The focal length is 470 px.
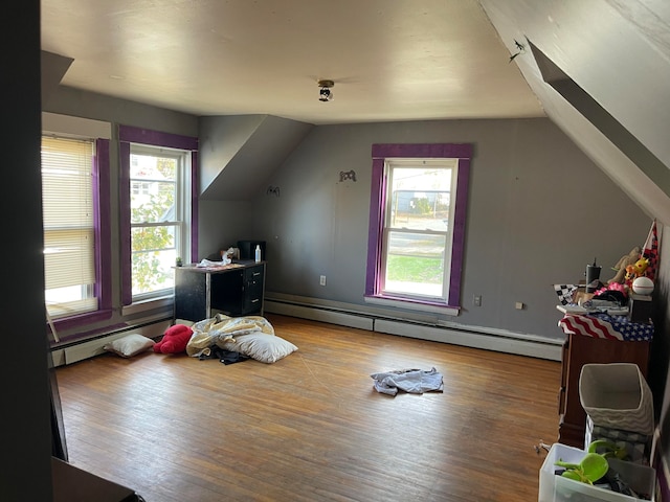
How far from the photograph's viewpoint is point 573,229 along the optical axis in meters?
4.46

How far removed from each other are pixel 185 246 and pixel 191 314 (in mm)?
785

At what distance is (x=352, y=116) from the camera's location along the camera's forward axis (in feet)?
15.9

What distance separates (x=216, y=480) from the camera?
2.51 m

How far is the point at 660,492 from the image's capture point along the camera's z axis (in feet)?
7.18

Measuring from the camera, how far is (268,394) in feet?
11.7

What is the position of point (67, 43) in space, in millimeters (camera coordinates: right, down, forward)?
(-1484, -1153, 2623)

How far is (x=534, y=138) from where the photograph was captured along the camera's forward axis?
4.55m

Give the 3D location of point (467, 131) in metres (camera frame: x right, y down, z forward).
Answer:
(1.35, -1.22, 4.82)

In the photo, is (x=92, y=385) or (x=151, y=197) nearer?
(x=92, y=385)

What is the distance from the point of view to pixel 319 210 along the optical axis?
5.68 m

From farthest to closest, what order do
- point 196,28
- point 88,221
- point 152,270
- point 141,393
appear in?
point 152,270
point 88,221
point 141,393
point 196,28

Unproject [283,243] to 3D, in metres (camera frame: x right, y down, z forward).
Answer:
(-0.66, -0.10, 5.99)

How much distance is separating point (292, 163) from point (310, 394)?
3084 millimetres

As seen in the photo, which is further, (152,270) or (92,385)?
(152,270)

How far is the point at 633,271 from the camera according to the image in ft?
10.9

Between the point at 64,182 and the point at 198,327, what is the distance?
1769mm

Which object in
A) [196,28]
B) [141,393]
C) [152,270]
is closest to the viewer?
[196,28]

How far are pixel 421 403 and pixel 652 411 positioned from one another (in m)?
1.56

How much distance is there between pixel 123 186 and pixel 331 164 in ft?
7.52

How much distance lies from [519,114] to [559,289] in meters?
1.66

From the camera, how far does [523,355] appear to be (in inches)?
183

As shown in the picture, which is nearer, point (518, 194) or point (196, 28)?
point (196, 28)
